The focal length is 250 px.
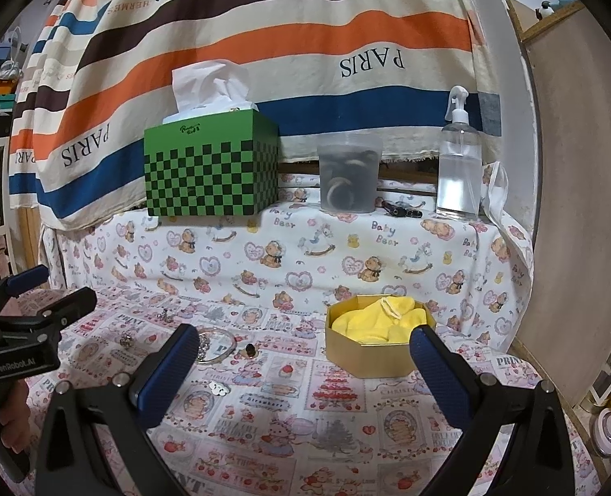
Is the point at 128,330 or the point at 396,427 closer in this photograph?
the point at 396,427

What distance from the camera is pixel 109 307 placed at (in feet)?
0.993

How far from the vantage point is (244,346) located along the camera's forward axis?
0.874 feet

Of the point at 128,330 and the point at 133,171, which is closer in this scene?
the point at 128,330

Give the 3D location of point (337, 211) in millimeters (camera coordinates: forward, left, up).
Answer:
(320, -42, 48)

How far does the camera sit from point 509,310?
29.2cm

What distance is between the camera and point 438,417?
156 millimetres

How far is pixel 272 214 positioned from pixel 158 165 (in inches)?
7.03

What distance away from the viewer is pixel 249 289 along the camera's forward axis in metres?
0.351

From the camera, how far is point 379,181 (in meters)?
0.387

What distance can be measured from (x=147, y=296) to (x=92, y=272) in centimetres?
18.8

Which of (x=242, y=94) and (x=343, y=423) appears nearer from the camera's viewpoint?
(x=343, y=423)

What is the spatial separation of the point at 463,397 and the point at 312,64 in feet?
1.417

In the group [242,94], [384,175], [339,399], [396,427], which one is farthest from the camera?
[384,175]

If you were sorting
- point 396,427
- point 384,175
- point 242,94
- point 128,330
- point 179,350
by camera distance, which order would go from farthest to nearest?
point 384,175
point 242,94
point 128,330
point 396,427
point 179,350

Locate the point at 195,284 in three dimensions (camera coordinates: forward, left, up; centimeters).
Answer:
(36.3, 17.4, -5.7)

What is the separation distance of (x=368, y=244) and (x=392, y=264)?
43mm

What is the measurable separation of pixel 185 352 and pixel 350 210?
273 mm

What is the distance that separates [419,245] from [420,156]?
14.7 centimetres

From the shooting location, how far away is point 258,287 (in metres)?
0.347

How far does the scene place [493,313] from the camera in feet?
0.993

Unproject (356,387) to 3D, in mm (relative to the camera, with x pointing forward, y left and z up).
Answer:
(205, -48, -132)

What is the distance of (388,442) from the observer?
139mm
